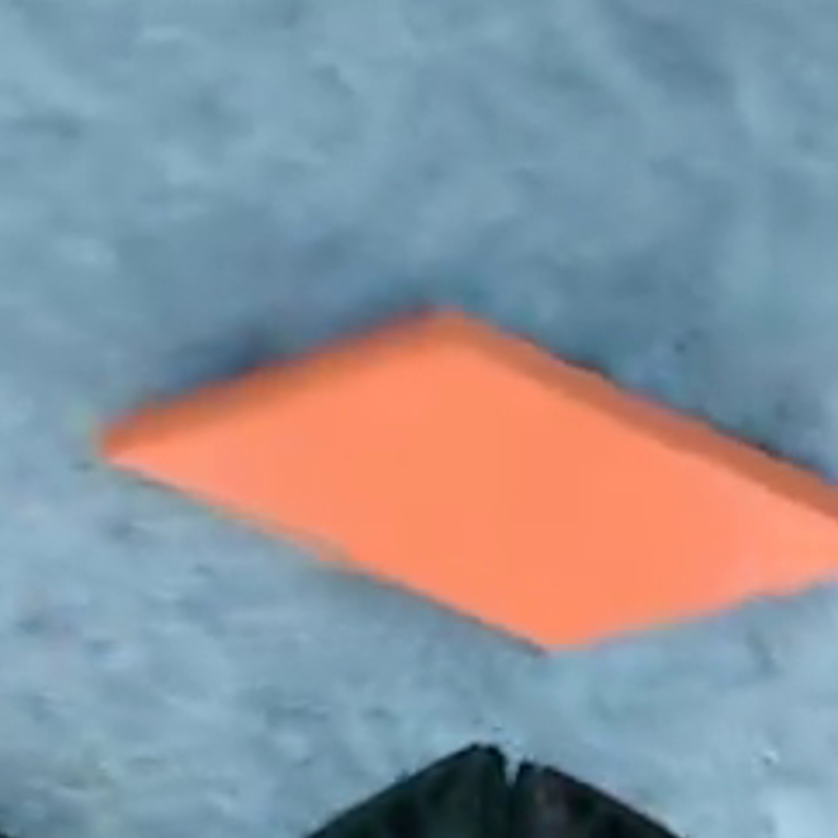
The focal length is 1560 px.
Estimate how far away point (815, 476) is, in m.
0.15
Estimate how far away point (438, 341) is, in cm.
13.7
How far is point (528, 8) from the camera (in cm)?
13.2
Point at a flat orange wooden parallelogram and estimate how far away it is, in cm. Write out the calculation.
Location: (503, 479)
Opposite edges: (450, 607), (557, 358)
Apparent size = sqrt((557 - 450)^2 + (607 - 358)^2) = 271 px
True size: about 2.6 cm
Distance = focal length * true size / apparent size = 1560 * 2.6 / 271 = 15.0 cm
